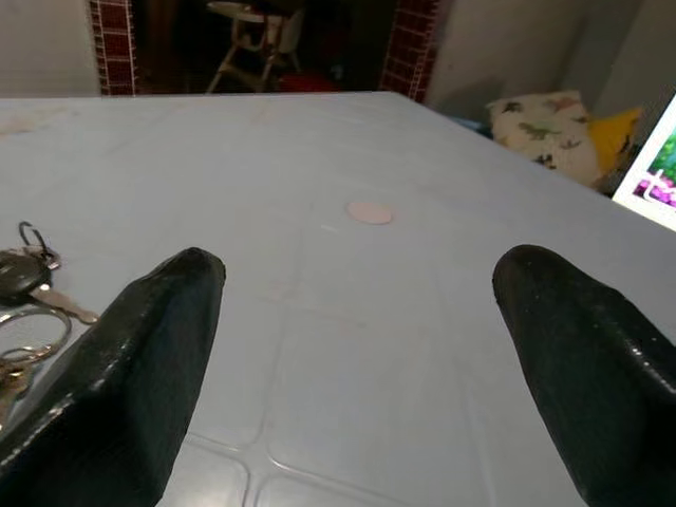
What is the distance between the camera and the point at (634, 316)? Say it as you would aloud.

Seven centimetres.

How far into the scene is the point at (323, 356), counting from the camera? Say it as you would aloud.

Twenty-six centimetres.

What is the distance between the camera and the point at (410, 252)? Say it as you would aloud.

Thirty-eight centimetres.

